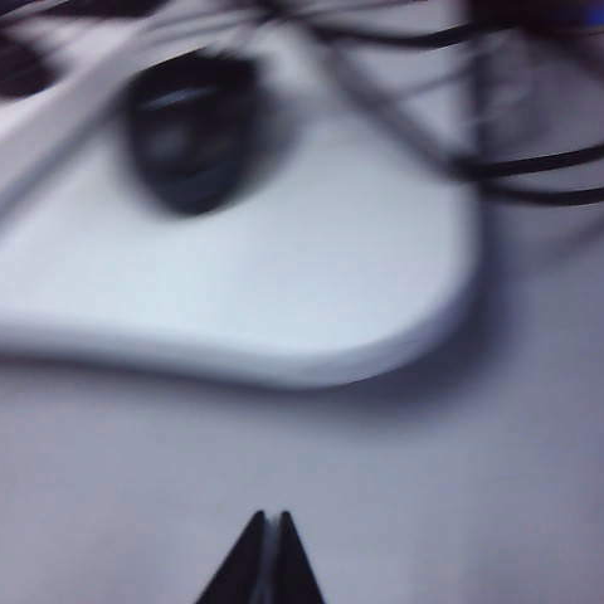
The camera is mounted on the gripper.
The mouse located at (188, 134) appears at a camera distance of 21.5 cm.
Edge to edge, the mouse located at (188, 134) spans 5.8 cm.
